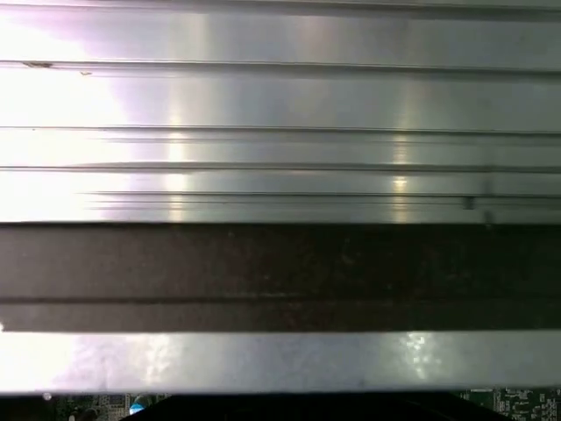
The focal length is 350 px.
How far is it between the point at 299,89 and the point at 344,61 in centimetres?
3.4

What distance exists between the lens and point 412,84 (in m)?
0.22

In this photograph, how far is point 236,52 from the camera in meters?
0.21

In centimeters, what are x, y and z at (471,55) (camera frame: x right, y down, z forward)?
(12.2, -10.1, 21.8)

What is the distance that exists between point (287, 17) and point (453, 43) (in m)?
0.11

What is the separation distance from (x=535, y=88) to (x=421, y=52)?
0.08m

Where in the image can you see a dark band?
(280, 273)

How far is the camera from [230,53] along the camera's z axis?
214 millimetres

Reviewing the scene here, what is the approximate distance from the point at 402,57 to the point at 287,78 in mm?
74

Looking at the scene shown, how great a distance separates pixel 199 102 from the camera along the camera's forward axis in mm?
213

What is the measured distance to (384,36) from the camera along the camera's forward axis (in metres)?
0.22

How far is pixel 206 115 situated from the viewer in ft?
0.70

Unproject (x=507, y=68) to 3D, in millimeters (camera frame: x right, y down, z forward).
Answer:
(145, -93, 219)

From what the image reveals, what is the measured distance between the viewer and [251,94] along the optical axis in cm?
21.5

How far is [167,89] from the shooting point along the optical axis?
213 mm
